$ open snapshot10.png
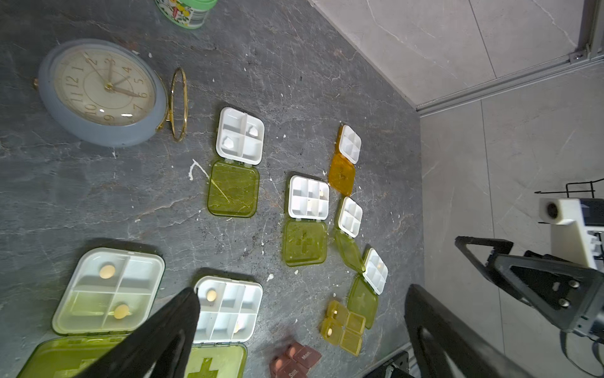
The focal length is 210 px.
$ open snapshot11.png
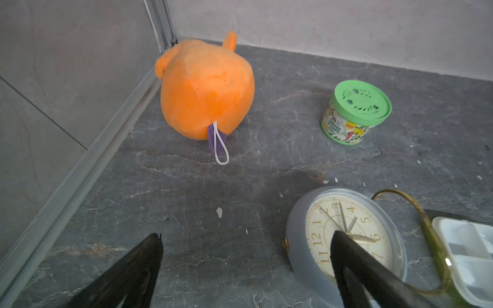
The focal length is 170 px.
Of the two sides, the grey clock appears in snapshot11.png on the right.
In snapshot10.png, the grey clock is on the left.
